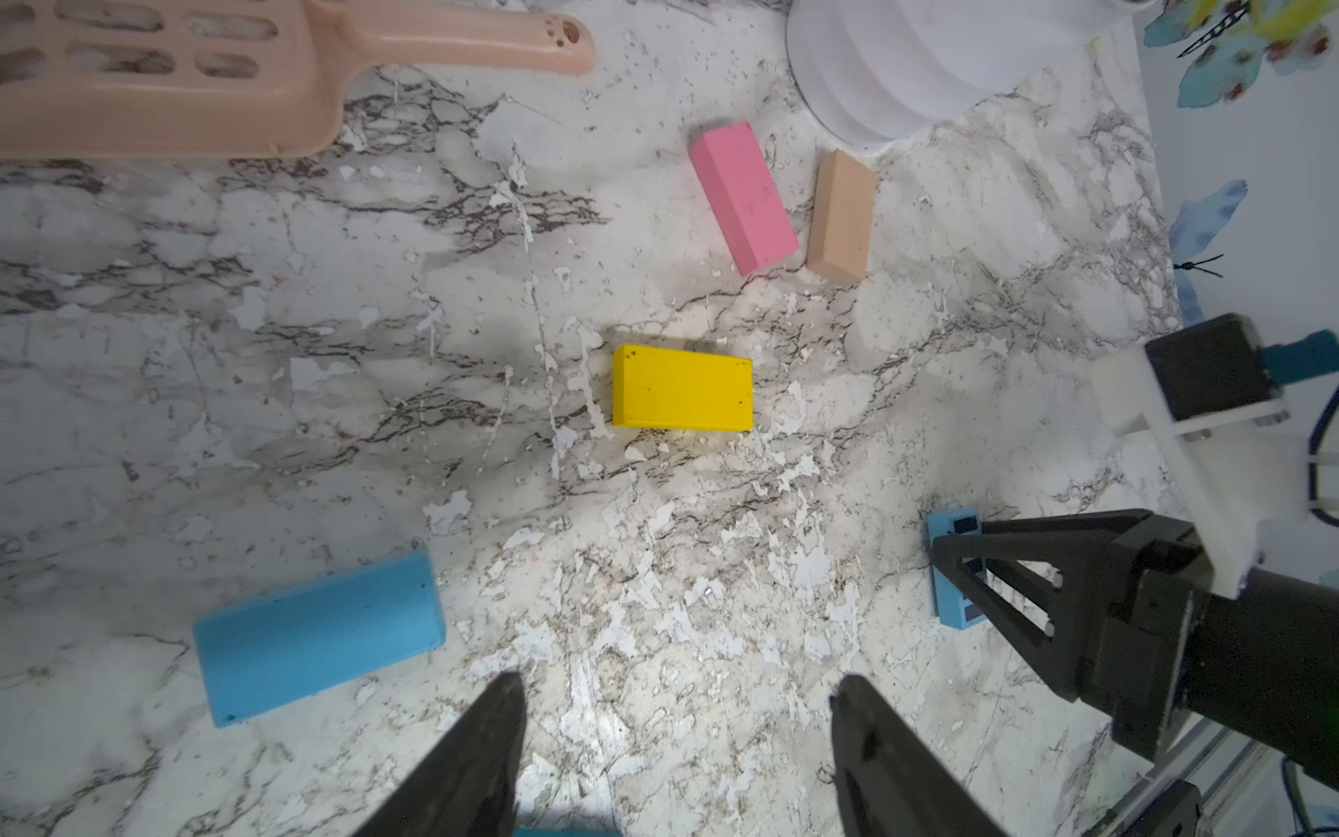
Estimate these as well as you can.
Q: Swinging the camera to the right, is the plain light blue block located at 281,646 lost from view earlier or later than the middle of the current shot?
A: earlier
Q: Starting from the centre of the picture, which direction leads toward the plain light blue block located at 281,646, left or right?
A: left
